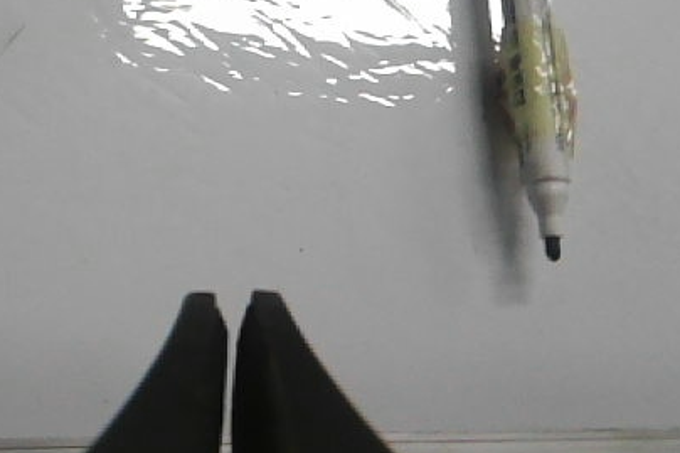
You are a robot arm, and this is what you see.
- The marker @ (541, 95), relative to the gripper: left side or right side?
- Right.
